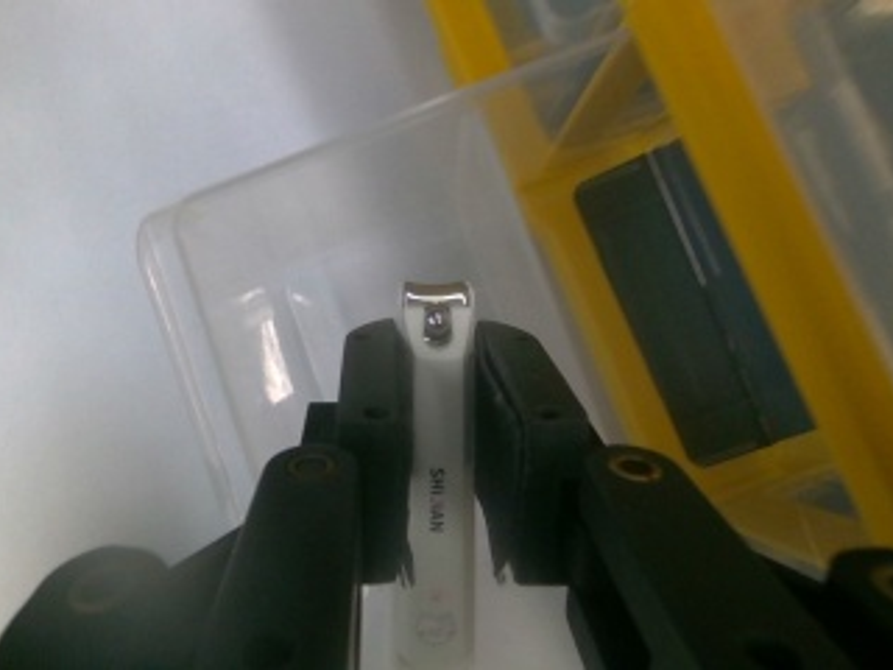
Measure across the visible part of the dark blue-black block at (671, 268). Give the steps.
Actual span: about 9.8 cm
Edges: (623, 163), (754, 447)
Span in the image = sqrt((754 - 623)^2 + (447 - 163)^2) = 313 px
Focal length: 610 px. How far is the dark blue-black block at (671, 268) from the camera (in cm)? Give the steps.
Distance from the camera = focal length * actual span / span in the image = 610 * 9.8 / 313 = 19.1 cm
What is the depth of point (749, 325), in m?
0.190
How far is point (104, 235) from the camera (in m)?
0.230
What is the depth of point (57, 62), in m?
0.235
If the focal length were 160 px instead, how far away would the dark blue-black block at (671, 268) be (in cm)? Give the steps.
Distance from the camera = focal length * actual span / span in the image = 160 * 9.8 / 313 = 5.0 cm
